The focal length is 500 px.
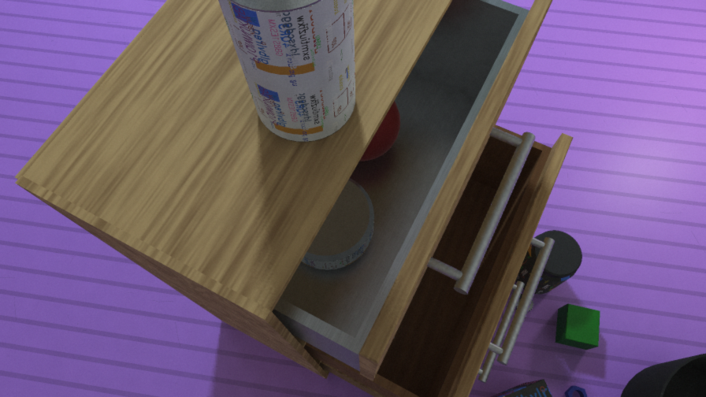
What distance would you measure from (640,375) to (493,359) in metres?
0.236

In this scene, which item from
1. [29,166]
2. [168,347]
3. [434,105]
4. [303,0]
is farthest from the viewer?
[168,347]

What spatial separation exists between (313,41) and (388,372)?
0.448m

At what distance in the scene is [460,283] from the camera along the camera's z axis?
371 mm

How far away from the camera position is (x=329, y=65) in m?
0.263

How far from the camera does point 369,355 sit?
28.1 centimetres

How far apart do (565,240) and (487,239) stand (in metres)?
0.389

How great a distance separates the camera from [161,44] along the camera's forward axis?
0.360m

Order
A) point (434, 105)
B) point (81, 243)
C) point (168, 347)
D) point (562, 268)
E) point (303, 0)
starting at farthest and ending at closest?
point (81, 243)
point (168, 347)
point (562, 268)
point (434, 105)
point (303, 0)

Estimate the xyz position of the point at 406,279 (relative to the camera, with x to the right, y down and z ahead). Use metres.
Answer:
(0.031, 0.048, 0.298)

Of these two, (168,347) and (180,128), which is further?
(168,347)

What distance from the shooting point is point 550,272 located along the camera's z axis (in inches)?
27.57

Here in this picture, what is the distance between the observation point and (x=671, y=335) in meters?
0.767

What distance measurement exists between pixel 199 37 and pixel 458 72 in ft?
0.865

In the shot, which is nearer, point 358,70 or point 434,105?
point 358,70

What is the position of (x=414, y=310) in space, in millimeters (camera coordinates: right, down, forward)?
(74, 137, 614)

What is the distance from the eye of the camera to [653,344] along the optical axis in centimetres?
76.3

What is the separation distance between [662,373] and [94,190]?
70.7 centimetres

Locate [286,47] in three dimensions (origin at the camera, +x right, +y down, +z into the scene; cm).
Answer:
(-3.2, -7.2, 23.9)

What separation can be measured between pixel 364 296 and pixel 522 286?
1.130ft

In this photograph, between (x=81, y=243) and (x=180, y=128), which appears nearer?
(x=180, y=128)

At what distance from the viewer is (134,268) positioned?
825 mm

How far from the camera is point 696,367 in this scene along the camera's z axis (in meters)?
0.737
